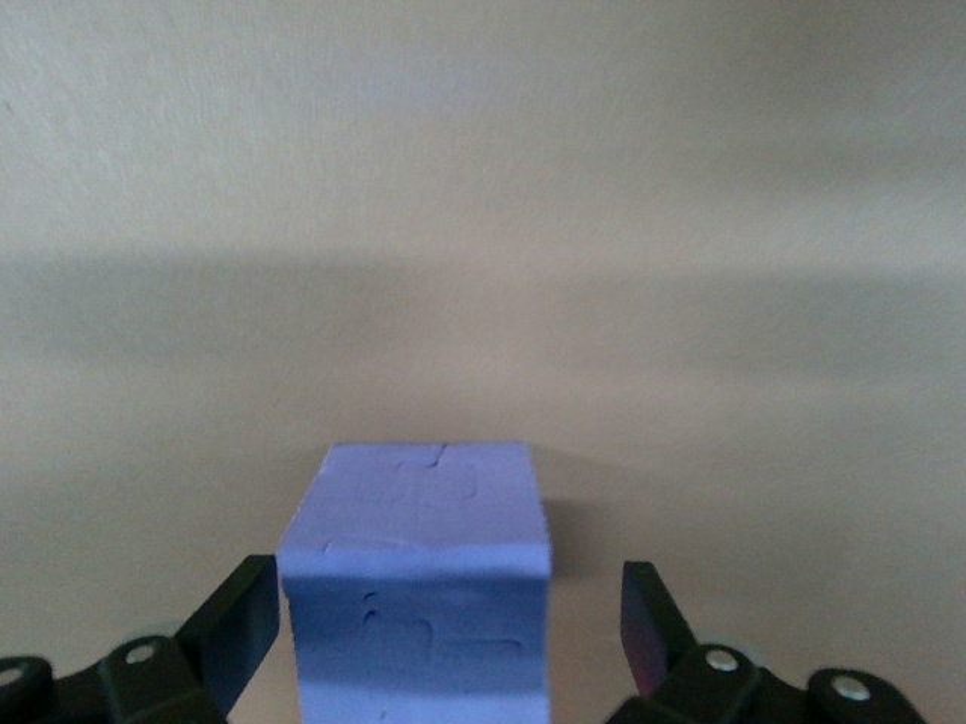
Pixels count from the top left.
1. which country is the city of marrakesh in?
morocco
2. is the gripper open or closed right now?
it's open, with a wide gap between the two fingers.
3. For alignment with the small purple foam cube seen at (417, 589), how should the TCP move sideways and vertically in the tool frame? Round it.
left by 0 cm, then up by 2 cm
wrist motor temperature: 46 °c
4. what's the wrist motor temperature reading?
the wrist motor is at 46 °c.
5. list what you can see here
a purple-blue block, two black gripper fingers, a plain beige surface
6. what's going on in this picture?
a purple-blue block with shallow marks on it sits on a plain beige surface between two black gripper fingers.
